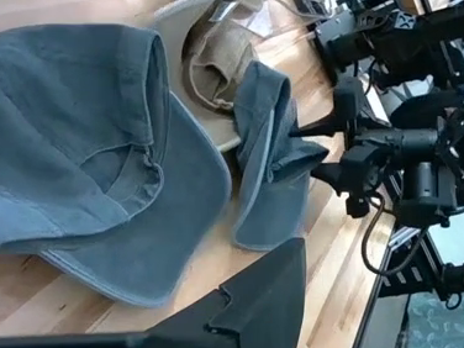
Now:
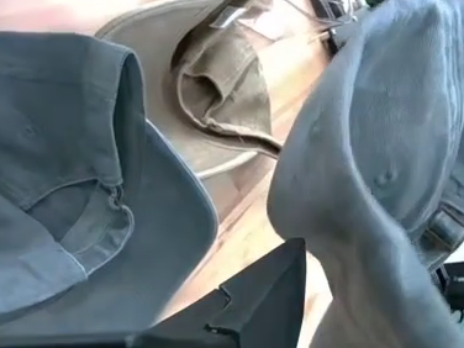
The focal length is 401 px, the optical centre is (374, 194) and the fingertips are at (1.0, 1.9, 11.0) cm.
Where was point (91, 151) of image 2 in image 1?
[128, 117]
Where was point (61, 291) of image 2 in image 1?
[112, 227]
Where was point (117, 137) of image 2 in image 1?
[149, 105]
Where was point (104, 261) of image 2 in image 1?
[141, 208]
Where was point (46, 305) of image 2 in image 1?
[101, 238]
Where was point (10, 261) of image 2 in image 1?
[72, 203]
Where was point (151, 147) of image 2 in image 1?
[175, 116]
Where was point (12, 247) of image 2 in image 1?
[72, 193]
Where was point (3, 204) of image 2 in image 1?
[63, 158]
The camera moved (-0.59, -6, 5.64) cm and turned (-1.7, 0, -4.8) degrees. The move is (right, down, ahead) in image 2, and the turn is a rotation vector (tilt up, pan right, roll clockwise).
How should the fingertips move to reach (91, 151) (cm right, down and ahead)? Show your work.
Same point in image 1: (128, 117)
Lens distortion: small
Without the rotation = (128, 117) rotated by (1.7, 0, 4.8) degrees = (134, 84)
Shift in y = 84 - 151 = -67 px
Pixels from centre = 84 - 194 = -110 px
Depth = (focal length · move down - pixels from centre · move ahead) / shift = (401 · (-6) - (-110) · 5.64) / (-67) = (-2406 - (-620.4)) / (-67) = -1785.6 / (-67) = 26.7 cm
Right of the camera ≈ -19.0 cm
Down from the camera ≈ -2.9 cm
Offset = (right, down, depth) - fingertips = (-19.0, -2.9, 26.7) - (1.0, 1.9, 11.0) = (-20.0, -4.8, 15.7) cm
If I closed now, would that point be between the fingertips? no
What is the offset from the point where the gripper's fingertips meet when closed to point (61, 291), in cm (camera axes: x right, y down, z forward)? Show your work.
Same point in image 1: (112, 227)
Lens distortion: small
Without the rotation = (112, 227) rotated by (1.7, 0, 4.8) degrees = (111, 193)
Shift in y = 193 - 291 = -98 px
Pixels from centre = 193 - 194 = -1 px
Depth = (focal length · move down - pixels from centre · move ahead) / shift = (401 · (-6) - (-1) · 5.64) / (-98) = (-2406 - (-5.64)) / (-98) = -2400.36 / (-98) = 24.5 cm
Right of the camera ≈ -19.4 cm
Down from the camera ≈ 6.0 cm
Offset = (right, down, depth) - fingertips = (-19.4, 6.0, 24.5) - (1.0, 1.9, 11.0) = (-20.4, 4.1, 13.5) cm
If I closed now, would that point be between the fingertips? no
